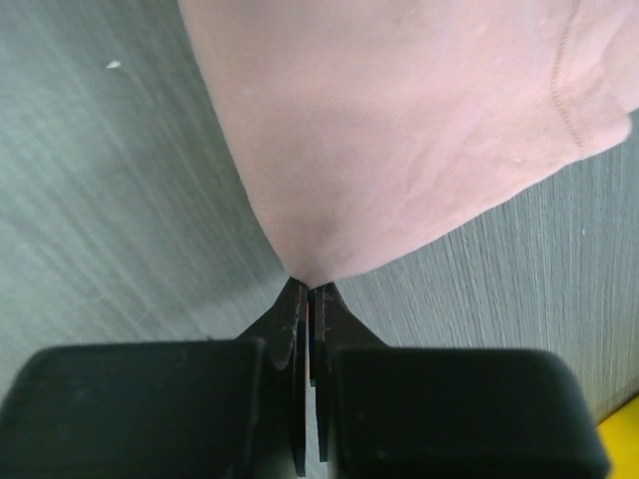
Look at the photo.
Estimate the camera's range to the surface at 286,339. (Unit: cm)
8cm
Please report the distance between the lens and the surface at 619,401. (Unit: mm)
373mm
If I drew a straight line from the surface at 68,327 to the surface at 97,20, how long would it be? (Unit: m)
0.10m
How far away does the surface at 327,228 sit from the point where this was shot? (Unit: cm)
17cm
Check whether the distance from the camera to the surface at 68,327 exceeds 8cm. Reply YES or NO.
YES
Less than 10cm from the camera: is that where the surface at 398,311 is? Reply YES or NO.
NO
